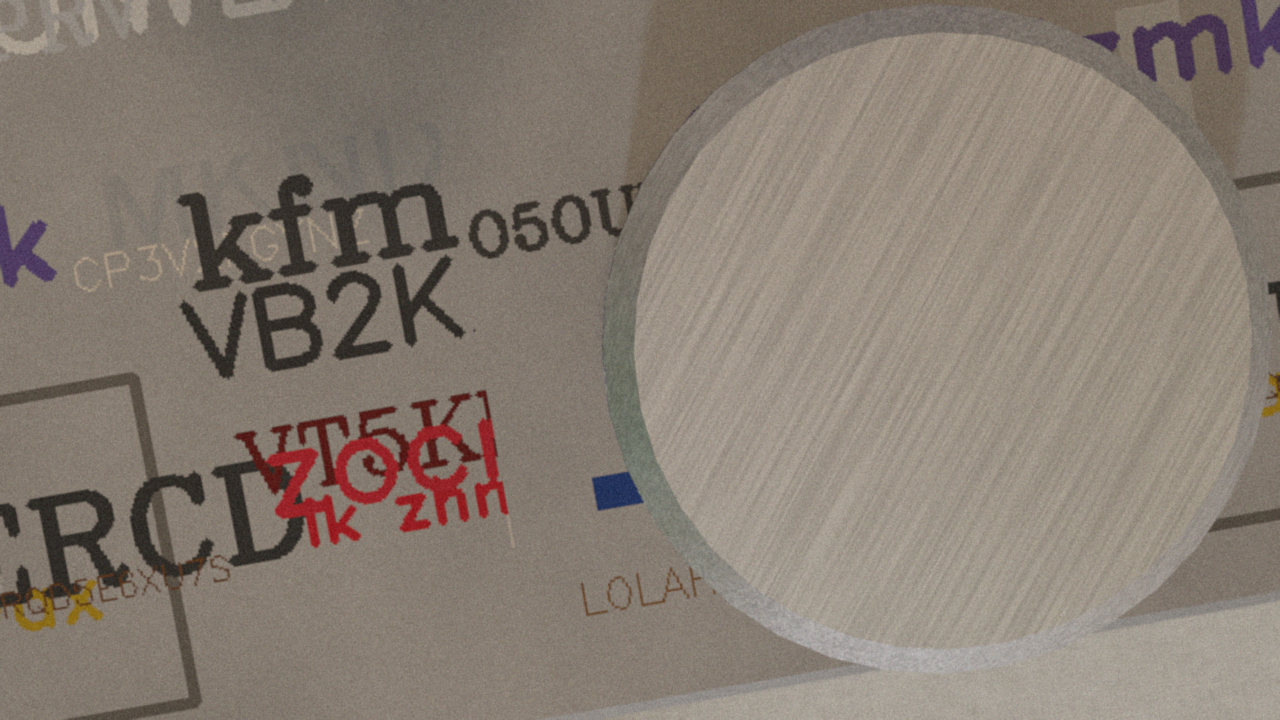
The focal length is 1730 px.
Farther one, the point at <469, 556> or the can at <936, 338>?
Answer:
The point at <469, 556> is farther.
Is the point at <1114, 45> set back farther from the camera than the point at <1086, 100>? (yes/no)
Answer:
yes
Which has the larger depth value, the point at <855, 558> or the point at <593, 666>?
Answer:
Probably the point at <593, 666>.
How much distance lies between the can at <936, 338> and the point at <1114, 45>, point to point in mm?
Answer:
The distance is about 62 millimeters.
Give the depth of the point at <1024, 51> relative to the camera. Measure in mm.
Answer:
Close to 213 millimeters.
